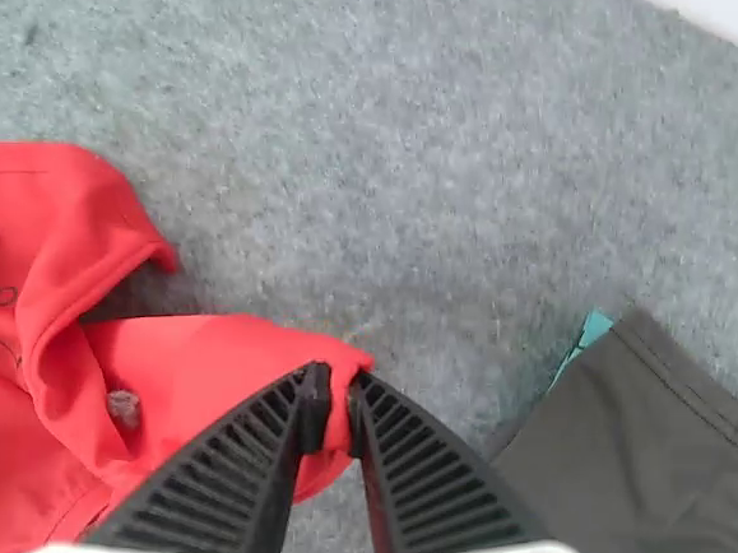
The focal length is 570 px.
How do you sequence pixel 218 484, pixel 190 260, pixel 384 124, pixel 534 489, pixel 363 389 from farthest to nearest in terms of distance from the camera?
pixel 384 124 > pixel 190 260 > pixel 534 489 > pixel 363 389 > pixel 218 484

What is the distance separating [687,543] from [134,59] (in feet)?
1.271

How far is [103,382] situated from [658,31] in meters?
0.406

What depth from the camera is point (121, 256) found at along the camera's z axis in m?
0.265

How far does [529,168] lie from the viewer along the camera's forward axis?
14.20 inches

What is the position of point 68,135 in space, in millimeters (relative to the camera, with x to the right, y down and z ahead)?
(-162, -76, 315)

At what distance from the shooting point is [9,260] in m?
0.294

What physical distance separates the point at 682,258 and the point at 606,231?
55 millimetres

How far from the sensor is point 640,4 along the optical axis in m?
0.395

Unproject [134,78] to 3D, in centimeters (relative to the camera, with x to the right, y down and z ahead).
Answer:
(-13.1, -11.1, 32.6)

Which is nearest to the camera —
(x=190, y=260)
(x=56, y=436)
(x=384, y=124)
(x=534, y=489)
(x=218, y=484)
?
(x=218, y=484)

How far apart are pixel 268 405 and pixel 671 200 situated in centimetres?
34.5

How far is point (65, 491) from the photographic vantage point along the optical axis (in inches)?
10.59

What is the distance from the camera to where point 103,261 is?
0.261 m

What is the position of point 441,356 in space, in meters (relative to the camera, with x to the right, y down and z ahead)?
(0.042, 0.046, 0.332)

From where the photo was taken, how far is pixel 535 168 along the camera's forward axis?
14.23 inches

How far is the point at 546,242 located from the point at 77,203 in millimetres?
259

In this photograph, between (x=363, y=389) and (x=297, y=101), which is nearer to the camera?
(x=363, y=389)

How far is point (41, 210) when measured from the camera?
30.1 centimetres

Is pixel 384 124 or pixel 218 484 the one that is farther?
pixel 384 124

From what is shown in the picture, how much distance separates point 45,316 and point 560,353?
27.2 cm

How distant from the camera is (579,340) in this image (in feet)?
1.134

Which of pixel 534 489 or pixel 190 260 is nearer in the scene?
pixel 534 489
